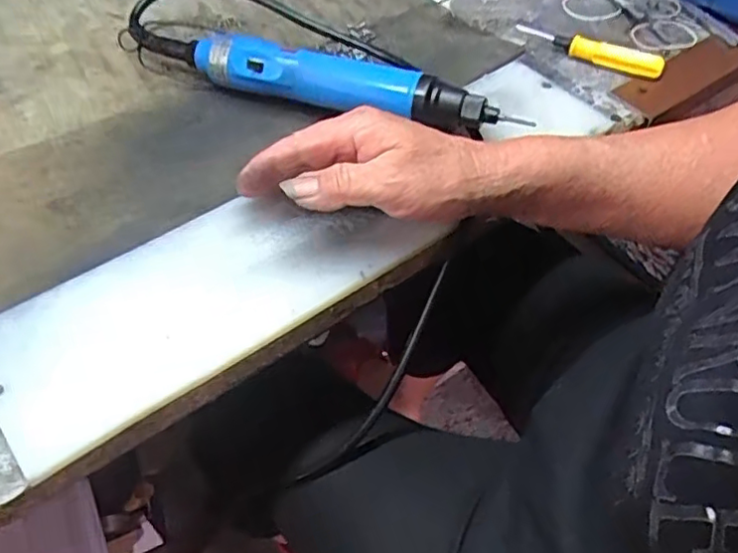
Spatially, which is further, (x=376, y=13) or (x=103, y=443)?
(x=376, y=13)

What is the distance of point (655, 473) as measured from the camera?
21.5cm

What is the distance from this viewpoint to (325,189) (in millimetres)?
318

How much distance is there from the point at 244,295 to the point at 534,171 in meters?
0.16

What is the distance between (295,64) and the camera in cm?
42.0

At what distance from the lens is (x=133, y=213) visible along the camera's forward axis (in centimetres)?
38.2

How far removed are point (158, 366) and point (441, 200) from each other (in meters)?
0.16

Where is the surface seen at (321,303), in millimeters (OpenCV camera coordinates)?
(-25, 15, 340)

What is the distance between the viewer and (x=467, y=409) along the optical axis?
98.6 centimetres

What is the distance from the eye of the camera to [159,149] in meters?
0.41

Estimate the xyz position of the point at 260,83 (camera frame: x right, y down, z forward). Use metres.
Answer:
(-0.071, -0.127, 0.428)

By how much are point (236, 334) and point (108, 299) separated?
7.2 cm

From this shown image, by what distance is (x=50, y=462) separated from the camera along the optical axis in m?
0.28

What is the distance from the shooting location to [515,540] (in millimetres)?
313

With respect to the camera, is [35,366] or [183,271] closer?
[35,366]

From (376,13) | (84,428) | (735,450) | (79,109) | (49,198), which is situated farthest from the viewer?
(376,13)

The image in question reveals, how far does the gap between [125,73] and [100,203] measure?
0.397 ft

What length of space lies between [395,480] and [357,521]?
0.03m

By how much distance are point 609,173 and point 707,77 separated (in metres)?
0.20

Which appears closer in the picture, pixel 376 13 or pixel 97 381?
pixel 97 381

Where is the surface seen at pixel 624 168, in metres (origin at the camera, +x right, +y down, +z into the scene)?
(0.133, -0.056, 0.335)

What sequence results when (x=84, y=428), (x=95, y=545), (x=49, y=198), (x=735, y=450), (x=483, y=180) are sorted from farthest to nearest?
(x=95, y=545)
(x=49, y=198)
(x=483, y=180)
(x=84, y=428)
(x=735, y=450)

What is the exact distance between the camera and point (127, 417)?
29.6cm
